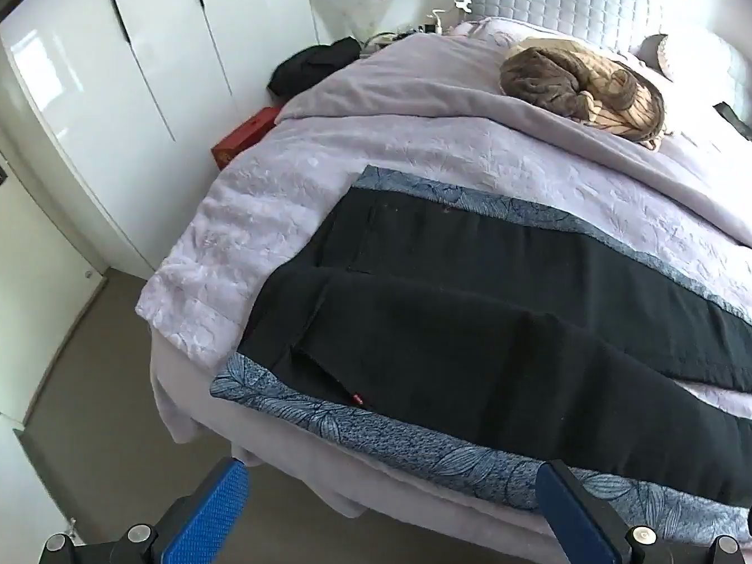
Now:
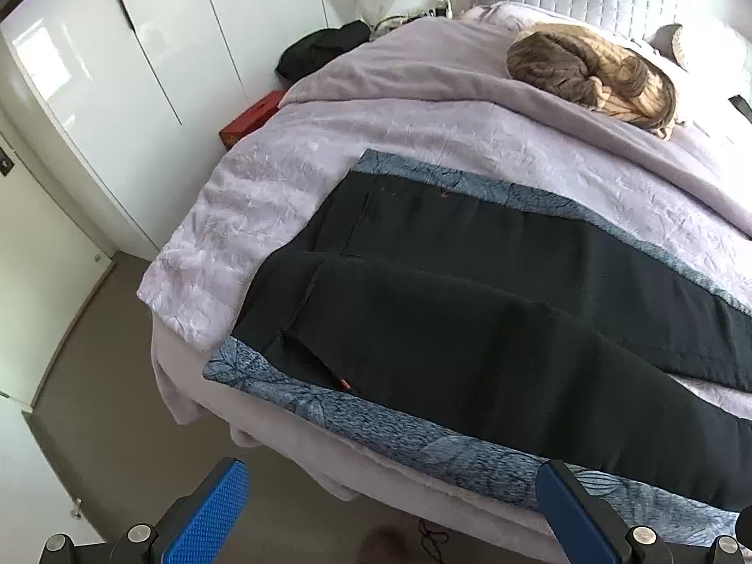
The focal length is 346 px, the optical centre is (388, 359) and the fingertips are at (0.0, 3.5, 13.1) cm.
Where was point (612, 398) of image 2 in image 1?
[619, 403]
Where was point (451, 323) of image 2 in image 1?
[463, 336]
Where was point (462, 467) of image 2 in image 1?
[479, 477]
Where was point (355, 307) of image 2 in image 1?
[365, 322]
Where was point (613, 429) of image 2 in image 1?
[621, 433]
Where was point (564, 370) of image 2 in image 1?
[574, 379]
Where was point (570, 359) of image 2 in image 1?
[578, 368]
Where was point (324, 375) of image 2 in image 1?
[336, 390]
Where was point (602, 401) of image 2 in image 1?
[610, 406]
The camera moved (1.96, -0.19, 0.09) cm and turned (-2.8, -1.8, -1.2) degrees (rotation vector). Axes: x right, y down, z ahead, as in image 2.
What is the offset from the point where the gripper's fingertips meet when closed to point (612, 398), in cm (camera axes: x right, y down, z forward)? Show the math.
Same point in image 1: (619, 403)
Lens distortion: too large to triangulate
Depth by eye ≈ 22.5 cm
Right of the camera ≈ 17.3 cm
Down from the camera ≈ 3.0 cm
Offset = (right, down, depth) − fingertips = (17.3, 3.0, 22.5) − (0.0, 3.5, 13.1) = (17.3, -0.5, 9.4) cm
Between the fingers? no
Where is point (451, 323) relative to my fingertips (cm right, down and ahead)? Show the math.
Same point in image 1: (463, 336)
Lens distortion: small
Without the rotation = (463, 336) rotated by (2.8, 1.8, 1.2) degrees = (475, 320)
Disparity in x = 475 − 451 = 24 px
Pixels from centre = 475 − 388 = 87 px
Depth = (focal length × move right − pixels from centre × move ahead) ÷ disparity = (346 × 1.96 − 87 × 0.09) ÷ 24 = (678.16 − 7.83) ÷ 24 = 670.33 ÷ 24 = 27.9 cm
Right of the camera ≈ 5.2 cm
Down from the camera ≈ -3.0 cm
Offset = (right, down, depth) − fingertips = (5.2, -3.0, 27.9) − (0.0, 3.5, 13.1) = (5.2, -6.5, 14.8) cm
Between the fingers? no
